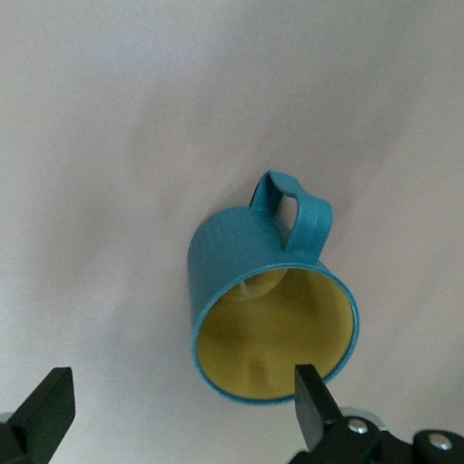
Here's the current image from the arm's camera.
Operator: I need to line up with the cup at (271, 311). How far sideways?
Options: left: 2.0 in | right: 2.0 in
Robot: right: 2.0 in
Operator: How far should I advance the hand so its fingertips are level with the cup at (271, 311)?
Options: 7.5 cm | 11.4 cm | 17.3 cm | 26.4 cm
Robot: 7.5 cm
